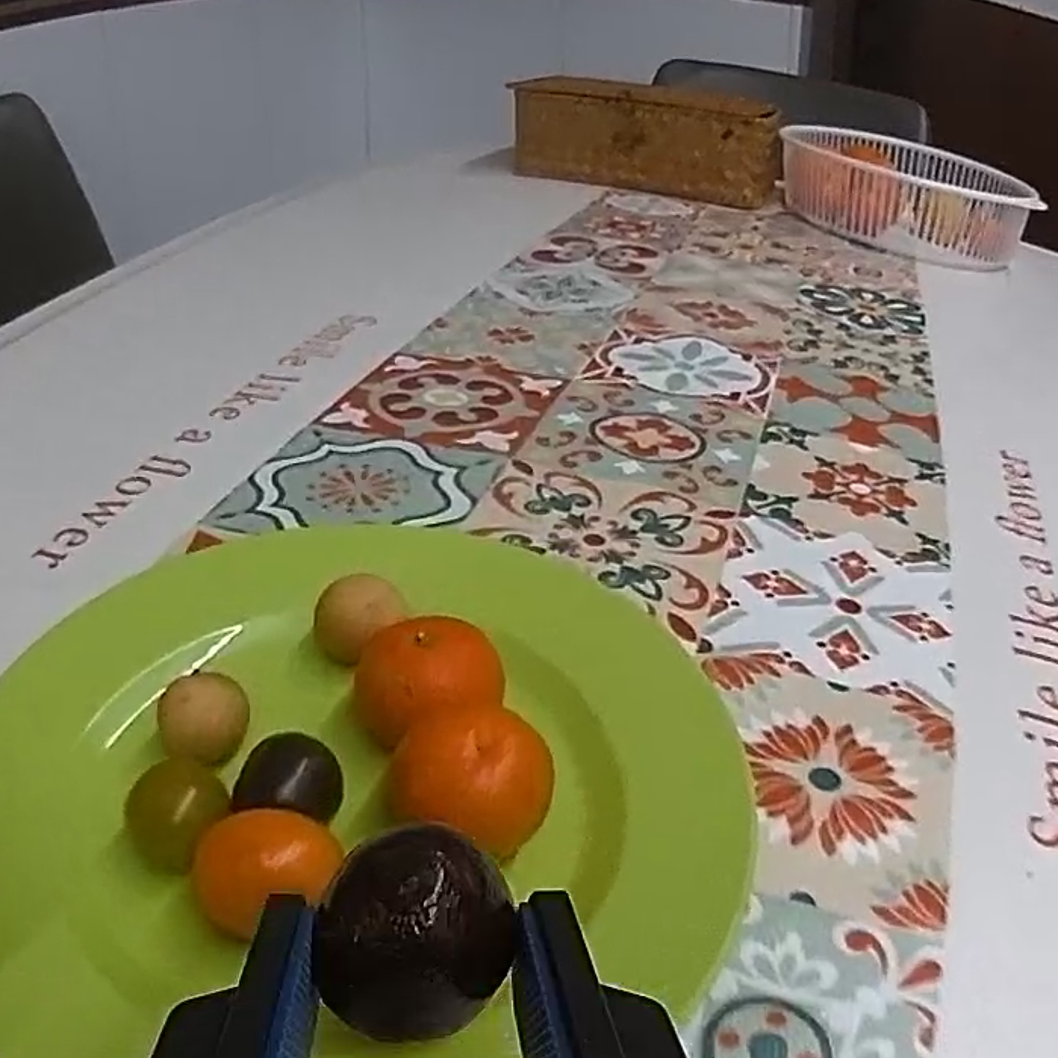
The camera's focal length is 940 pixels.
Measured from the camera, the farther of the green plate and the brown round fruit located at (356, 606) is the brown round fruit.
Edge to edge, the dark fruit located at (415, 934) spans 2.5 centimeters.
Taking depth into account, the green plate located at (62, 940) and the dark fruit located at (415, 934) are 13.8 centimeters apart.
